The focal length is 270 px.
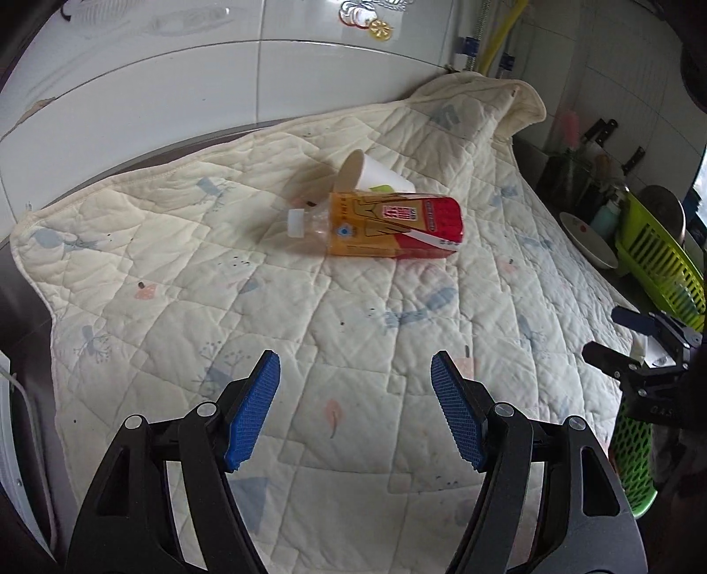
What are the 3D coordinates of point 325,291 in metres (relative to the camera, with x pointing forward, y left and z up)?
(0.258, 0.029, -0.005)

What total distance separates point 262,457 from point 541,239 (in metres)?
0.501

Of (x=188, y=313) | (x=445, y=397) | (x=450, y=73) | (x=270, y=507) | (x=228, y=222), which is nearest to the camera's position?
(x=445, y=397)

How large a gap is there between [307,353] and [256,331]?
48 millimetres

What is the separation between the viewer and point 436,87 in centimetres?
35.0

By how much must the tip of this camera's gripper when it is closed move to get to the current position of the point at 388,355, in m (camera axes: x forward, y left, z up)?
(0.089, -0.027, -0.023)

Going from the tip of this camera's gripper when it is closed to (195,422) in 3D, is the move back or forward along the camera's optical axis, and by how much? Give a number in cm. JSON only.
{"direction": "back", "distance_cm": 6.6}

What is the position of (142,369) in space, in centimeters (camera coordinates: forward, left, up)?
(16.7, 17.8, -7.0)

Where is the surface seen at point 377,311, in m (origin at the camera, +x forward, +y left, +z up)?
(0.249, -0.020, -0.023)

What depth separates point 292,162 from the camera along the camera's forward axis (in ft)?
0.975

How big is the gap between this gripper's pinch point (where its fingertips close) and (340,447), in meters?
0.084

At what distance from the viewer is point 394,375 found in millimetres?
208

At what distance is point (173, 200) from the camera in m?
0.222

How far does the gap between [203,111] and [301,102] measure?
12.5 centimetres

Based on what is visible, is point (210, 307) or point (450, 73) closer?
point (210, 307)

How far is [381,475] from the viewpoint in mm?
153

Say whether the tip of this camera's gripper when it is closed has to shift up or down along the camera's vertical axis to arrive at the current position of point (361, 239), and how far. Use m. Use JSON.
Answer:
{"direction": "up", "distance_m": 0.078}

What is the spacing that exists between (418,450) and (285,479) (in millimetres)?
95

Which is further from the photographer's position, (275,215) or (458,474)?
(275,215)

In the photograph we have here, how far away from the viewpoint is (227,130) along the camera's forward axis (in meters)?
0.247

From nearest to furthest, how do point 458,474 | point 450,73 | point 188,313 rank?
point 458,474
point 188,313
point 450,73

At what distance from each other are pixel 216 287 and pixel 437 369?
214 mm

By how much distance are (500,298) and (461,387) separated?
0.779 ft

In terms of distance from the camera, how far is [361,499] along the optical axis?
0.458 feet

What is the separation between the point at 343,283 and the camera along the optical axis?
0.267m

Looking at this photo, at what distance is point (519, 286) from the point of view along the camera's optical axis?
306mm

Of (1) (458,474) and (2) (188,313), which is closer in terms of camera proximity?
(1) (458,474)
